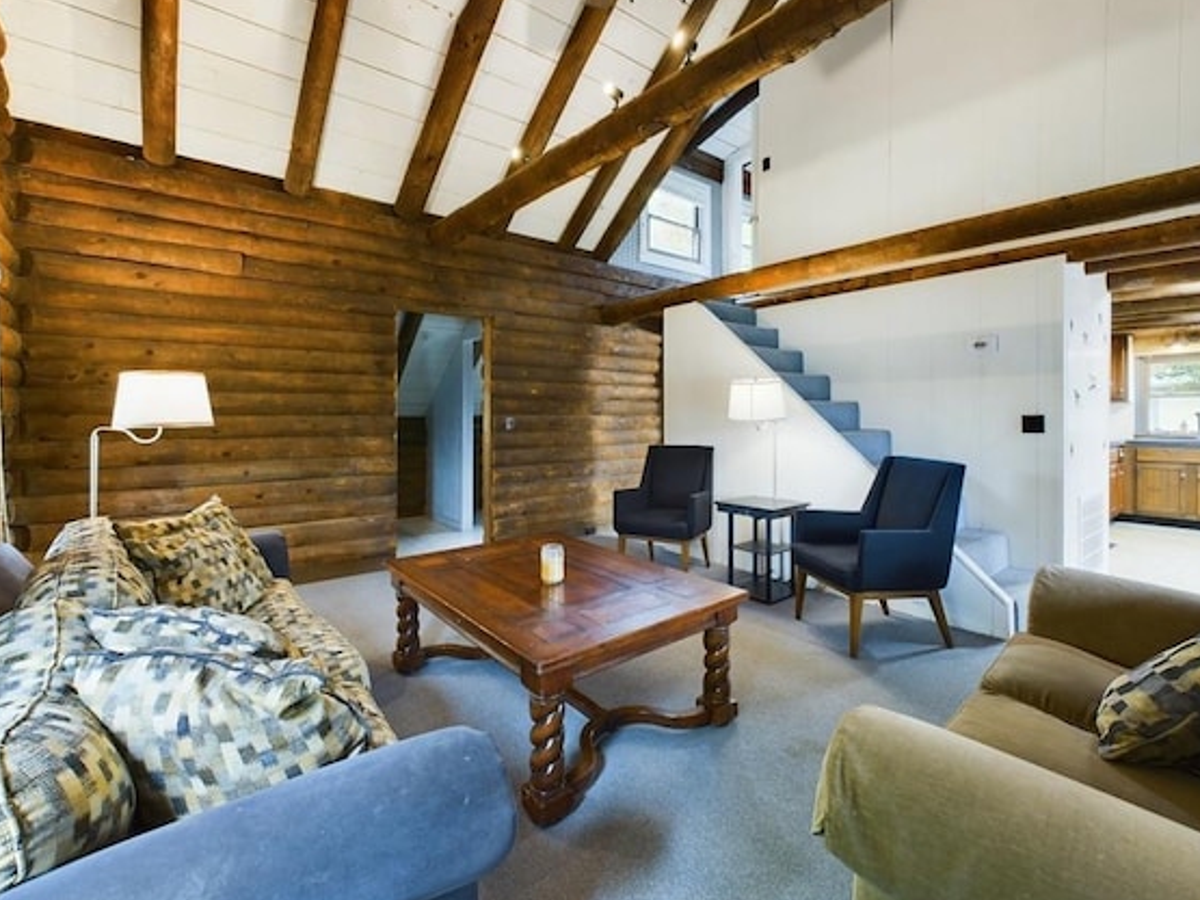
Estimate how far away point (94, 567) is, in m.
1.48
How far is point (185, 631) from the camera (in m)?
1.10
